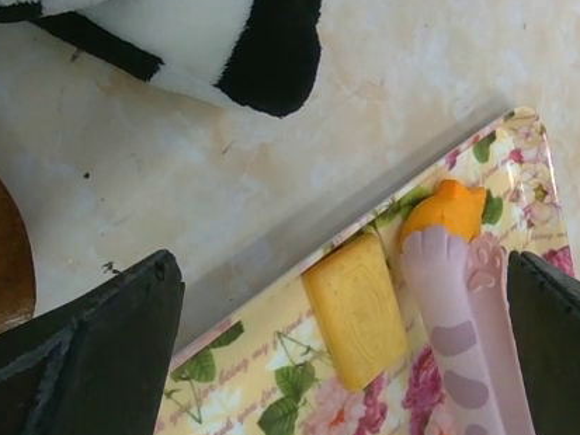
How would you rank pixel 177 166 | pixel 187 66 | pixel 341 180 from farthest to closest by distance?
pixel 341 180 → pixel 177 166 → pixel 187 66

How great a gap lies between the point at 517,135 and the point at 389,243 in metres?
0.101

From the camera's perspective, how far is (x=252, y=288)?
222 millimetres

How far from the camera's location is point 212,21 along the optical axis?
17.3 centimetres

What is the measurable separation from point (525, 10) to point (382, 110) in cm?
11.9

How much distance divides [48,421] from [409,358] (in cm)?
20.4

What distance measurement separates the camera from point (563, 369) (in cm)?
10.8

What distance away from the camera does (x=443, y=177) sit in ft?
0.897

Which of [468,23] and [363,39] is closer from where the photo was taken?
[363,39]

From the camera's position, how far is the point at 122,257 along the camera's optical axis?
192 mm

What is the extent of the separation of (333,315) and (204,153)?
0.078 meters

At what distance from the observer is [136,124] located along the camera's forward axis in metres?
0.189

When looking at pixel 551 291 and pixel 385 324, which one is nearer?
pixel 551 291

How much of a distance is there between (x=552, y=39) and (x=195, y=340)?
10.07 inches

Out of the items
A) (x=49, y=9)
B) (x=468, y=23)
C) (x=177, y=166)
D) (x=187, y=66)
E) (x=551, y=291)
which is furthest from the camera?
(x=468, y=23)

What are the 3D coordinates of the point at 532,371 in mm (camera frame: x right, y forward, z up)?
(52, 126, -33)

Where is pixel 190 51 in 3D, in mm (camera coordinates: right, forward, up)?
(-28, 176, 48)

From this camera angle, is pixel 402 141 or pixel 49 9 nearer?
pixel 49 9

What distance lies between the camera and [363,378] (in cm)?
24.2

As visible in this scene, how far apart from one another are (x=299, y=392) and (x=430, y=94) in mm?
139

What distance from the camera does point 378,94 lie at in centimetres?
24.8

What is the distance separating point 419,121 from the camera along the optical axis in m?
0.264

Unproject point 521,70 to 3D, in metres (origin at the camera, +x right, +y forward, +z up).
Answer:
(0.122, 0.307, 0.077)
